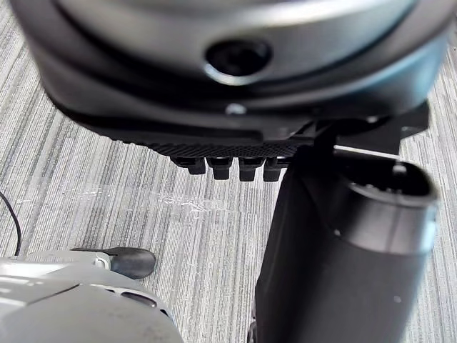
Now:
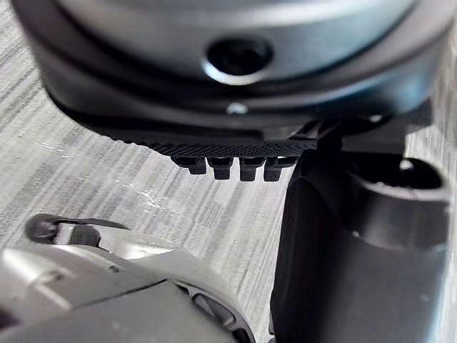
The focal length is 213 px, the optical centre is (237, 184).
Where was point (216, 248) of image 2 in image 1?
hidden
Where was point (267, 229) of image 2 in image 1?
hidden
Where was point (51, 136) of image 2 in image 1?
[89, 183]
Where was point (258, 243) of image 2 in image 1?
hidden
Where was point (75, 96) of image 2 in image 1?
on the gripper
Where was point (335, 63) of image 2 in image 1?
on the gripper
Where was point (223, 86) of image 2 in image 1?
on the gripper
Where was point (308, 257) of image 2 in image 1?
on the gripper
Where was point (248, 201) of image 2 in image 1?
hidden
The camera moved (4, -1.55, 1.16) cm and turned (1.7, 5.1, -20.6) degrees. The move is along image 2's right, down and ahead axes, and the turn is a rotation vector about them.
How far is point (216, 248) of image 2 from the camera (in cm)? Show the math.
Match in image 1: hidden, so can't triangulate
Estimated depth ≈ 61.2 cm
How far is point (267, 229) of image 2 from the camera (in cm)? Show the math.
Match in image 1: hidden, so can't triangulate
Estimated depth ≈ 68.3 cm
